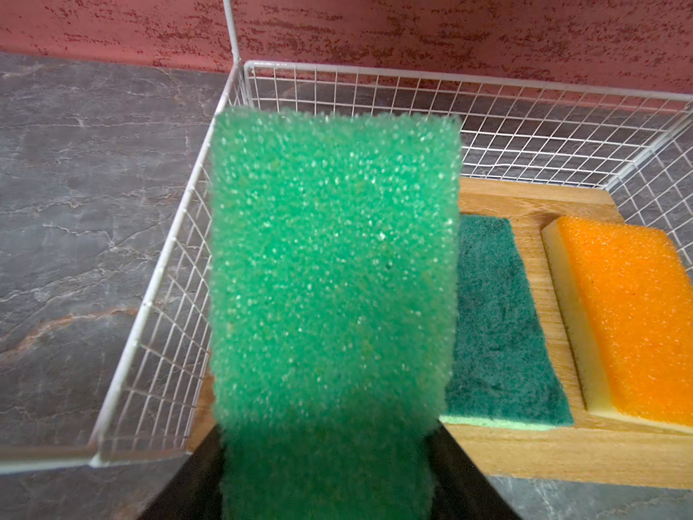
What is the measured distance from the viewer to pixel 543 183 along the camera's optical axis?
25.4 cm

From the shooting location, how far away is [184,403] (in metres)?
0.15

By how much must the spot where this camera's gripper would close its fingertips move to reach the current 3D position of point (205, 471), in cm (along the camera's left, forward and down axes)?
(2.6, -2.8, -0.4)

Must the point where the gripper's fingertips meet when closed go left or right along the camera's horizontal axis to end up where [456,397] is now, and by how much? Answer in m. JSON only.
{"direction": "right", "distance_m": 0.058}

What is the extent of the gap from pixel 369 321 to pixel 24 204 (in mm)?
290

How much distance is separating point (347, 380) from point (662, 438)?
0.20 m

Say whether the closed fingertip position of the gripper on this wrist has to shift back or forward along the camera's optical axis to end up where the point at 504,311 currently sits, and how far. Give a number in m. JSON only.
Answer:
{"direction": "forward", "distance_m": 0.073}

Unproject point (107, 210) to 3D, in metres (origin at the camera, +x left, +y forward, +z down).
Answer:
(0.183, 0.212, -0.035)

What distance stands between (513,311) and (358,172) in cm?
13.5

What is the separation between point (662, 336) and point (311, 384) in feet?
0.67

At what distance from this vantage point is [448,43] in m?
0.31

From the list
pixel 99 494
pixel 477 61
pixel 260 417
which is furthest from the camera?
pixel 477 61

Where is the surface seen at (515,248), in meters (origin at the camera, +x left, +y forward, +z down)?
(-0.104, 0.190, -0.006)

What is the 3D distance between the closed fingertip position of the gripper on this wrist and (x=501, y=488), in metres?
0.12

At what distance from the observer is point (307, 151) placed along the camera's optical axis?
7.6 cm

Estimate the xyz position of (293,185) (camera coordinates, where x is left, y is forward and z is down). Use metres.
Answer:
(0.014, 0.075, -0.018)

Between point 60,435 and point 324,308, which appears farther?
point 60,435

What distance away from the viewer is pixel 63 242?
19.6 cm

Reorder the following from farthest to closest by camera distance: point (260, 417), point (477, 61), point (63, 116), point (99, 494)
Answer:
point (477, 61)
point (63, 116)
point (99, 494)
point (260, 417)

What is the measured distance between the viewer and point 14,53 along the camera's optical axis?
0.29 meters

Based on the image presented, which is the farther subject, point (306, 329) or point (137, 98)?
point (137, 98)

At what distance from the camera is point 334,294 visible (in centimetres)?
7.6

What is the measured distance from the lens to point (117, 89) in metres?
0.28

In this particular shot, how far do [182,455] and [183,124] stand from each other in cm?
25.4

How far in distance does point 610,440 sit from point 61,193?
389mm

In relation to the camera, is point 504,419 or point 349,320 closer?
point 349,320

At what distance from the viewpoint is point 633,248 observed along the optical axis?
0.20 meters
